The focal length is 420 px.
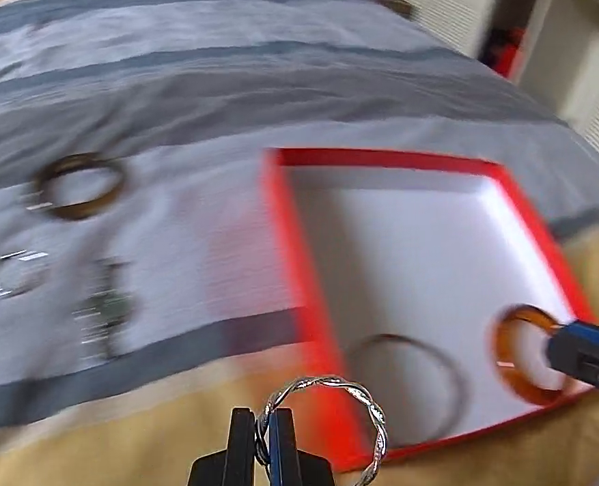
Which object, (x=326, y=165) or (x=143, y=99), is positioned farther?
(x=143, y=99)

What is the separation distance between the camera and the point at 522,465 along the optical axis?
19.4cm

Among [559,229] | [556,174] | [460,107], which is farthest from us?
[460,107]

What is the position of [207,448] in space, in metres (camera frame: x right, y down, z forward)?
(-0.042, 0.094, 0.175)

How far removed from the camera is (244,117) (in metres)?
0.393

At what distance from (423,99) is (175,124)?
12.41 inches

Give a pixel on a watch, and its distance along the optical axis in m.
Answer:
(108, 312), 0.219 m

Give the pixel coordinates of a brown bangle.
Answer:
[79,186]

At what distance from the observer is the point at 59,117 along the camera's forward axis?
1.192 feet

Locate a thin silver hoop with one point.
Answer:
(450,377)

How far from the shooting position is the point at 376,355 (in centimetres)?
23.5

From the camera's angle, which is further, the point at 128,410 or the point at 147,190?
the point at 147,190

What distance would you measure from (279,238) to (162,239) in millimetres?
77

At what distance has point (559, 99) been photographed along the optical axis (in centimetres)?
153.3

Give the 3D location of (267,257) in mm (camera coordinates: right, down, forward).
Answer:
(-20, 9, 269)

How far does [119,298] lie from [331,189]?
0.173 metres

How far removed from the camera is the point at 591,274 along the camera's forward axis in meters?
0.324

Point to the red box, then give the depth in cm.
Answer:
[388,163], 31.5 cm

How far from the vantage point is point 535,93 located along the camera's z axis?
146.2cm

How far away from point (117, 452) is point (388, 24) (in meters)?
0.911

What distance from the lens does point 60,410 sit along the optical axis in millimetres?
171

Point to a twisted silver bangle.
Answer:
(375, 416)
